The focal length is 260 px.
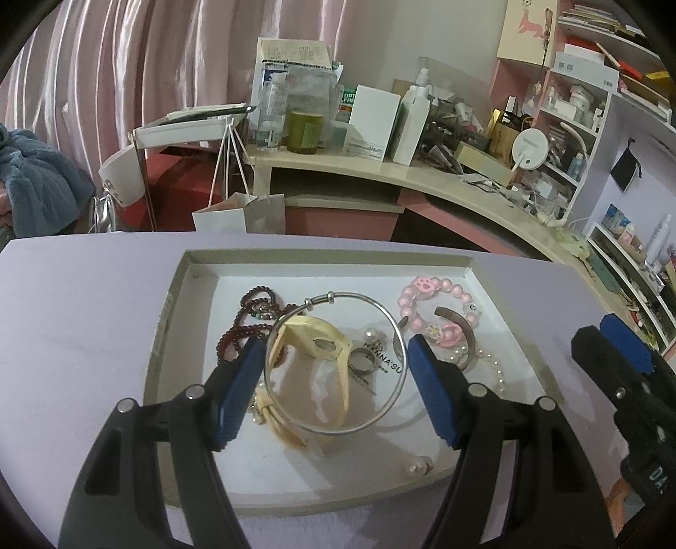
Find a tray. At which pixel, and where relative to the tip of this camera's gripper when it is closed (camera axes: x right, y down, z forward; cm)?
(165, 338), offset (-11.2, 0.6, 0.9)

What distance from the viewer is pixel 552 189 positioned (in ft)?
2.186

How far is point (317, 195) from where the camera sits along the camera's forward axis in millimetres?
594

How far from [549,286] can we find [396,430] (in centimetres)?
36.5

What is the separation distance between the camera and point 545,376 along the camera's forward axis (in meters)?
0.164

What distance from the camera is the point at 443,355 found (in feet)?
0.634

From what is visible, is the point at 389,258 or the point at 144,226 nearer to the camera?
the point at 389,258

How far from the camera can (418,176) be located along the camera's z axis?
1.986ft

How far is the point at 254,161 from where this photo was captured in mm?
475

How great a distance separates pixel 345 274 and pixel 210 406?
185 millimetres

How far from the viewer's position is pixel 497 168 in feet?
2.355

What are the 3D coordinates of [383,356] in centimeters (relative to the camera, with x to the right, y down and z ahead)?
(3.4, 6.0, 18.6)

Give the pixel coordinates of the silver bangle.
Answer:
[336,363]

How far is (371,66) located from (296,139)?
51.4 cm

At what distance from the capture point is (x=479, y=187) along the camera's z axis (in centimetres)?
68.9

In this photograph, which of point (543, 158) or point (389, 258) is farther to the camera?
point (543, 158)

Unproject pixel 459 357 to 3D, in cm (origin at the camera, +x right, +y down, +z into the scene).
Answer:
(10.2, 6.8, 19.1)

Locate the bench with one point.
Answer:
(76,321)

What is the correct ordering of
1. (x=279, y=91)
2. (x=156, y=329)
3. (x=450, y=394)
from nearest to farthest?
1. (x=450, y=394)
2. (x=156, y=329)
3. (x=279, y=91)

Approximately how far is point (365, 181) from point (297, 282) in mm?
536
